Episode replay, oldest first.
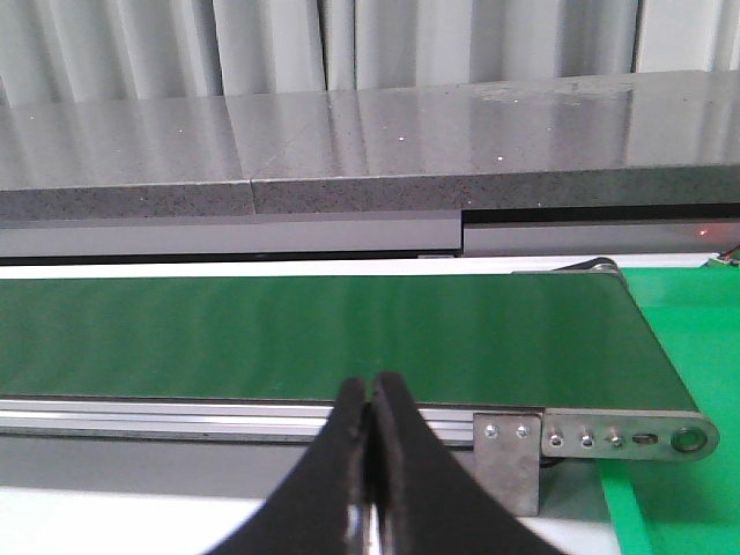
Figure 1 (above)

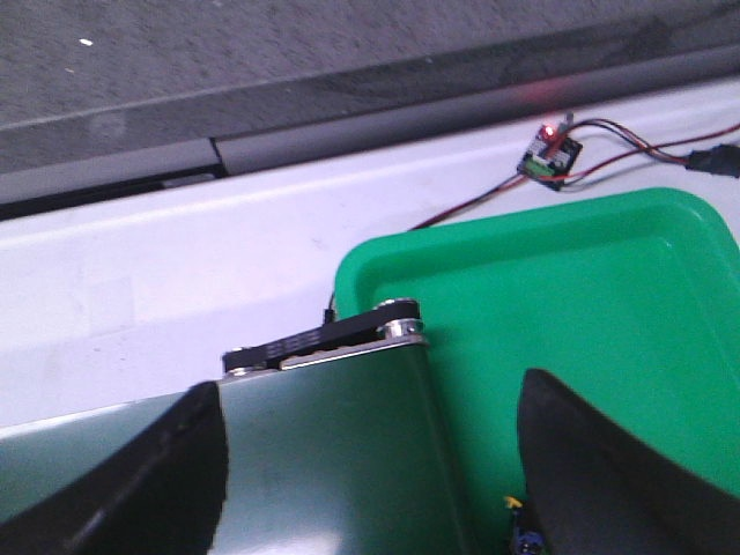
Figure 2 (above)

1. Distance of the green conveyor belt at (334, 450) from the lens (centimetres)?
around 27.8 cm
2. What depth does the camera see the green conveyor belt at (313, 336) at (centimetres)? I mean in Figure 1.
around 36.7 cm
